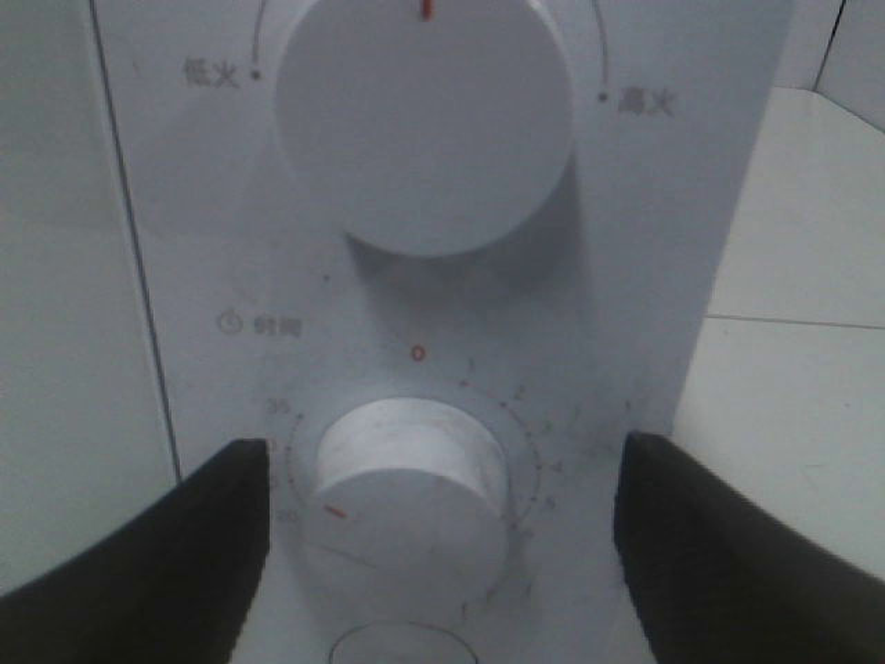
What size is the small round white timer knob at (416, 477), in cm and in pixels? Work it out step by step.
True size ≈ 4.0 cm
Opposite edges: (390, 612), (432, 400)
Size in pixels = sqrt((432 - 390)^2 + (612 - 400)^2) = 216 px
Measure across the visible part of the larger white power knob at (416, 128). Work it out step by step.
True size ≈ 3.7 cm
Opposite edges: (274, 128), (573, 128)
Size in pixels = 573 - 274 = 299 px
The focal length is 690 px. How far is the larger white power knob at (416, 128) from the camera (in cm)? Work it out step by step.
Distance = focal length * true size / size in pixels = 690 * 3.7 / 299 = 8.5 cm
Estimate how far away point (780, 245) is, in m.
0.508
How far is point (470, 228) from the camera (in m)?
0.091
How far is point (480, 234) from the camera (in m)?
0.091
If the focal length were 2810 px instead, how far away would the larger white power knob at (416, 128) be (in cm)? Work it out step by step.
Distance = focal length * true size / size in pixels = 2810 * 3.7 / 299 = 34.8 cm
